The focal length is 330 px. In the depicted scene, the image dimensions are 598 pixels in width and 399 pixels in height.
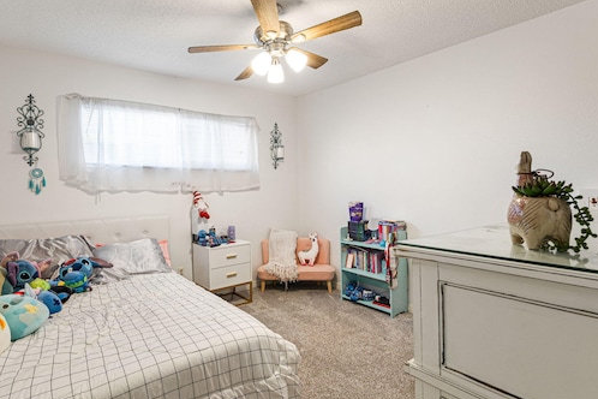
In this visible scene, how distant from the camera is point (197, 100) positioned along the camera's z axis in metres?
3.68

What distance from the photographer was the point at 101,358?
1458 millimetres

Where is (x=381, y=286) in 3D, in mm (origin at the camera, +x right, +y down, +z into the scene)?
(875, 932, 3685)

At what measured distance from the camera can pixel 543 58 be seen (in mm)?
2501

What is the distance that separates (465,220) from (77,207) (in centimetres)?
349

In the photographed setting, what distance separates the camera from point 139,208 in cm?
332

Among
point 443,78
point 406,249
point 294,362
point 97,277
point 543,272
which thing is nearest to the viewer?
point 543,272

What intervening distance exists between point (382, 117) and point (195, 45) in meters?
2.00

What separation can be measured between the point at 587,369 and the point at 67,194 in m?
3.50

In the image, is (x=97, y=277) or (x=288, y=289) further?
(x=288, y=289)

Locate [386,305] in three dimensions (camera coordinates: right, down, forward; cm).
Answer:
(86, 105, 342)

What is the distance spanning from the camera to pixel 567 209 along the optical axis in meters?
0.83

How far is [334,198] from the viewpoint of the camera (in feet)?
13.6

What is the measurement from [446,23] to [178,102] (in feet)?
8.69

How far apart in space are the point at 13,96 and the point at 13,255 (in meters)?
1.36

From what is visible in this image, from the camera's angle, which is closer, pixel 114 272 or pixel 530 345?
pixel 530 345

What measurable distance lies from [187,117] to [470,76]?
9.14ft

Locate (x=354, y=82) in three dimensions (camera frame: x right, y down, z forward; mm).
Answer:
(628, -1345, 3801)

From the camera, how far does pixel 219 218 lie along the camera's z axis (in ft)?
12.7

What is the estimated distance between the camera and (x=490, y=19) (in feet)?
8.24

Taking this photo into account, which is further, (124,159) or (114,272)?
(124,159)

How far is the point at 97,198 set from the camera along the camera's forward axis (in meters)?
3.07

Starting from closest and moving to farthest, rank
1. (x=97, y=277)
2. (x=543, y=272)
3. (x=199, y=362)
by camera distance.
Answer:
1. (x=543, y=272)
2. (x=199, y=362)
3. (x=97, y=277)
